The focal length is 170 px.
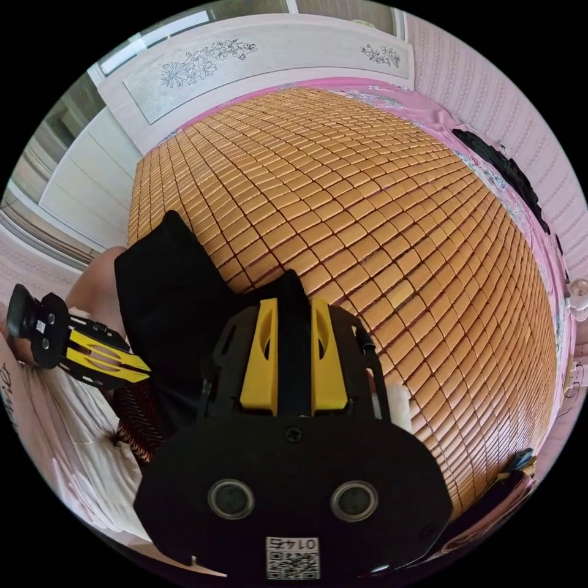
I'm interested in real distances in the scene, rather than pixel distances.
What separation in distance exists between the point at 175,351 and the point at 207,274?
4.29 inches

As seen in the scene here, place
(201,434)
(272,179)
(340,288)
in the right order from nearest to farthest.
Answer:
(201,434), (340,288), (272,179)

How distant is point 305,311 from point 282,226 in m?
0.114

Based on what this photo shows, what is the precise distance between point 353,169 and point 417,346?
28.0 cm

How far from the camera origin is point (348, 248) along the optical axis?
0.194 metres

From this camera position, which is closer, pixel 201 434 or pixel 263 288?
pixel 201 434

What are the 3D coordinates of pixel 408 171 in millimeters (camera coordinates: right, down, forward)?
(213, -242, 225)

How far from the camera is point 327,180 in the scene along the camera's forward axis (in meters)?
0.224

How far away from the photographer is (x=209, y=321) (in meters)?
0.191

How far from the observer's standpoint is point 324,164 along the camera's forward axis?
237 millimetres

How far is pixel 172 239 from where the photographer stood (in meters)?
0.219

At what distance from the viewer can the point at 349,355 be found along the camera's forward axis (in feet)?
0.249

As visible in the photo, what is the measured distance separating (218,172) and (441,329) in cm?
44.2

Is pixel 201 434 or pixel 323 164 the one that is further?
pixel 323 164

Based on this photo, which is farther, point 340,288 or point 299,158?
point 299,158

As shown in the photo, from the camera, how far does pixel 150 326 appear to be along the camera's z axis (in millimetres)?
197

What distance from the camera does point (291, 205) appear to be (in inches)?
8.55

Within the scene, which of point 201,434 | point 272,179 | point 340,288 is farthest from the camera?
point 272,179

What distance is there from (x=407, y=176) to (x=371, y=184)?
9.3cm

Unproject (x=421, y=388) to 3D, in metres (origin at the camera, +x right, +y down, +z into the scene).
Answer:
(0.142, 0.098, 0.146)

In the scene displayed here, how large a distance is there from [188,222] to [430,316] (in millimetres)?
374

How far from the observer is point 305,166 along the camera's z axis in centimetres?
23.8

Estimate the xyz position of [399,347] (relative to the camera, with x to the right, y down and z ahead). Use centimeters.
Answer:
(11.2, 5.0, 16.1)
